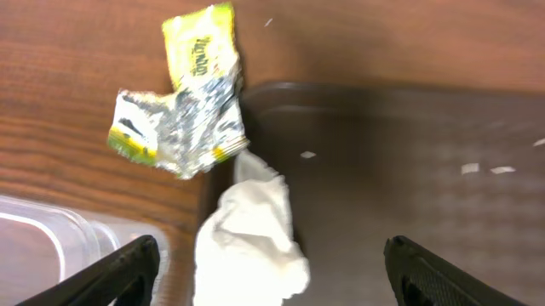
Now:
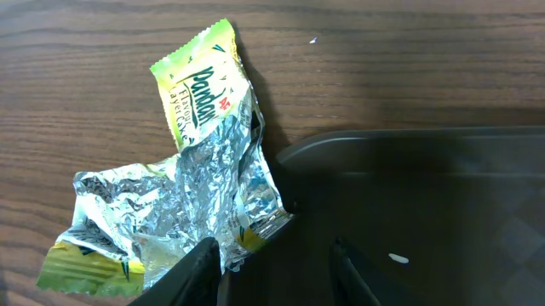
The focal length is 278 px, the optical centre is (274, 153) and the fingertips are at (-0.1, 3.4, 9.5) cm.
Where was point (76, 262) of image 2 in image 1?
[121, 139]
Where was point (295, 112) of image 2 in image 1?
[254, 68]
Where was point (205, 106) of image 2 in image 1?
[200, 66]
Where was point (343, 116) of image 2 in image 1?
[286, 73]
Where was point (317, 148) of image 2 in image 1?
[268, 91]
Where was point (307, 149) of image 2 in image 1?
[261, 91]
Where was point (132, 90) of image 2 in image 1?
[125, 39]
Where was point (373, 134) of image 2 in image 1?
[304, 84]
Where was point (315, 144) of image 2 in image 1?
[267, 88]
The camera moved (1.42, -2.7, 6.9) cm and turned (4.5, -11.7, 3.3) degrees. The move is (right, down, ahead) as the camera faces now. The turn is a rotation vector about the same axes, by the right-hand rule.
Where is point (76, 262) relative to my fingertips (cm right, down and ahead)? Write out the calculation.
Same point in image 1: (121, 139)
Lens distortion: small
With the camera's turn undone = (121, 139) rotated by (-4.5, 11.7, -3.3) degrees = (188, 168)
Shift in x = 188 - 76 = 112 px
Pixels from centre = 188 - 274 = -86 px
Depth = (focal length · move right - pixels from centre · move ahead) / shift = (278 · 1.42 - (-86) · 6.9) / 112 = (394.76 - (-593.4)) / 112 = 988.16 / 112 = 8.8 cm
Right of the camera = (x - centre x) · depth / focal length = (76 - 274) · 8.8 / 278 = -6.3 cm
Down from the camera = (y - centre y) · depth / focal length = (262 - 153) · 8.8 / 278 = 3.5 cm
From the fingertips = (right, down, depth) - fingertips = (-6.3, 3.5, 8.8) - (-0.1, 3.4, 9.5) = (-6.2, 0.1, -0.7) cm
Would the fingertips close on that exact spot? no
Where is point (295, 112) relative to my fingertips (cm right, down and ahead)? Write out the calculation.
Same point in image 1: (254, 68)
Lens distortion: small, but there's too little parallax to triangulate reliably
Depth ≈ 13.7 cm
Right of the camera = (x - centre x) · depth / focal length = (295 - 274) · 13.7 / 278 = 1.0 cm
Down from the camera = (y - centre y) · depth / focal length = (112 - 153) · 13.7 / 278 = -2.0 cm
From the fingertips = (right, down, depth) - fingertips = (1.0, -2.0, 13.7) - (-0.1, 3.4, 9.5) = (1.1, -5.4, 4.2) cm
Would the fingertips close on that exact spot? no
